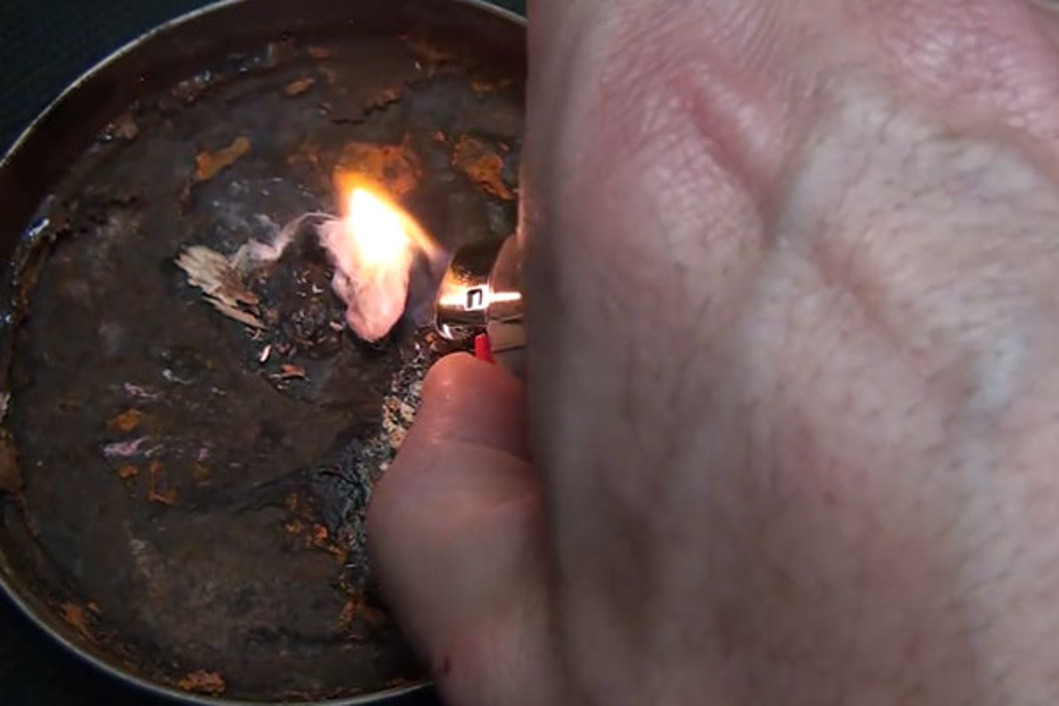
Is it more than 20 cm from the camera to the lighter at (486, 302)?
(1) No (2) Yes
(2)
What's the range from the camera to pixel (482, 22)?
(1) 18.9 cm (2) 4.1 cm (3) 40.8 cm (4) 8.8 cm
(3)
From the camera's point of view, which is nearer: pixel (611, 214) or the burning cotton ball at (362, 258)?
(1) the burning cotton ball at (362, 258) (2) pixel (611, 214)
(2)
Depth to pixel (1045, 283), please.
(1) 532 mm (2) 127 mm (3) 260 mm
(3)
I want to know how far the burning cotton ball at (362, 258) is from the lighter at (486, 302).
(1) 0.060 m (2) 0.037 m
(2)
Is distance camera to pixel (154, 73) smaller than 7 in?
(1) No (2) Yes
(1)
